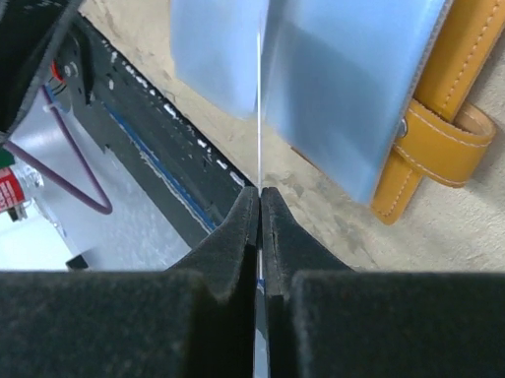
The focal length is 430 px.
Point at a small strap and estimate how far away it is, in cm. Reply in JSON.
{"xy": [440, 148], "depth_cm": 13.3}
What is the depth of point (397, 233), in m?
0.18
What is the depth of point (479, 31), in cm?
11.7
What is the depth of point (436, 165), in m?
0.14
